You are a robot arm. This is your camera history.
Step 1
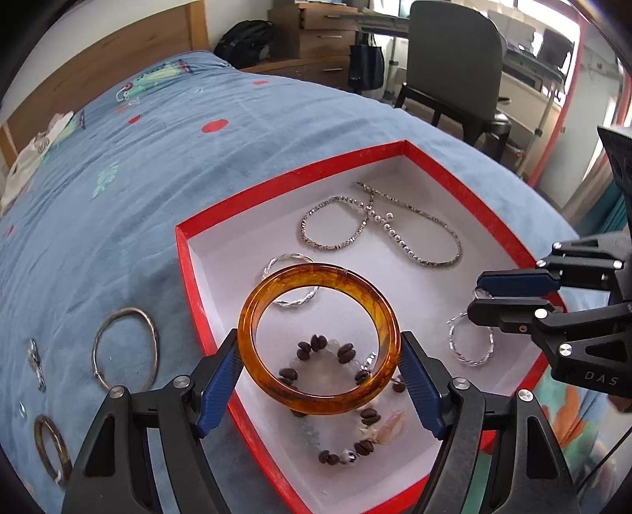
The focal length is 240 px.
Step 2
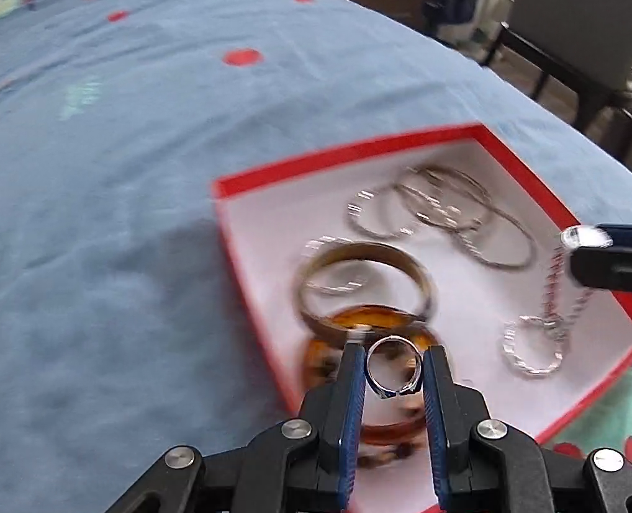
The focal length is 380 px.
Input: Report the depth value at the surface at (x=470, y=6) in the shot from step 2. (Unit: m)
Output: ~1.35 meters
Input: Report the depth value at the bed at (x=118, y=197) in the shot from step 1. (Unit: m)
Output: ~0.22 meters
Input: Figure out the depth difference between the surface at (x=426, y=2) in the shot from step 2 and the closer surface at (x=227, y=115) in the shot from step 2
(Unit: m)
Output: ~1.02 meters
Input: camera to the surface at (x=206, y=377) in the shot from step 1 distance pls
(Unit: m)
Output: ~0.07 meters
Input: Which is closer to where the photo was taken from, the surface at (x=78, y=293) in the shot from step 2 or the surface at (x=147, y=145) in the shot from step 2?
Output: the surface at (x=78, y=293) in the shot from step 2
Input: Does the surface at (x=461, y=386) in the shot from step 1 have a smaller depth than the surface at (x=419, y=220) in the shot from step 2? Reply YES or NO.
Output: YES
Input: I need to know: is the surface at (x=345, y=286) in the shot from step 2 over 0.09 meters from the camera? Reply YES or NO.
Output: YES
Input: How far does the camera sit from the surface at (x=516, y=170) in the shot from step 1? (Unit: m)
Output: ~0.94 meters
